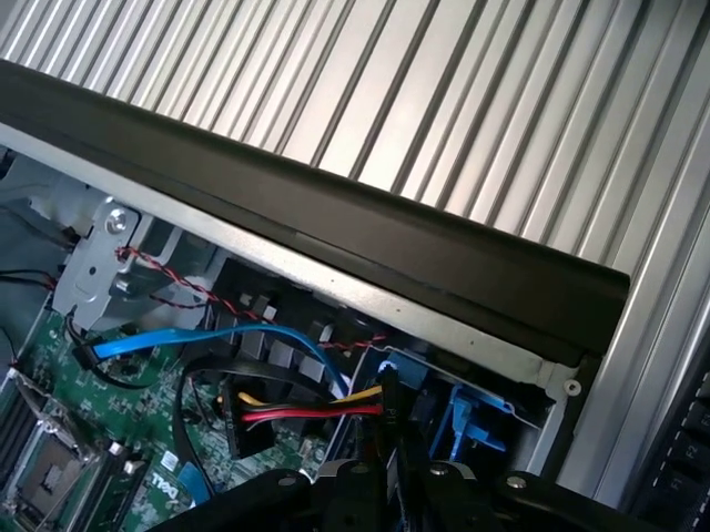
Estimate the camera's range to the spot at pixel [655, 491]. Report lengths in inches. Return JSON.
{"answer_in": 9.5}
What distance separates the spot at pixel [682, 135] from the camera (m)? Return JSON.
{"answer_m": 0.298}
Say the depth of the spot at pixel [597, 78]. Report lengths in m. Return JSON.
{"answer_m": 0.323}
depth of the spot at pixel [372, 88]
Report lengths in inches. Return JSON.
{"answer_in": 15.0}
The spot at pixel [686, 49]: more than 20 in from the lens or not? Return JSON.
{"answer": false}
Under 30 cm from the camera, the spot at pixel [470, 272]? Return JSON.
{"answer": true}
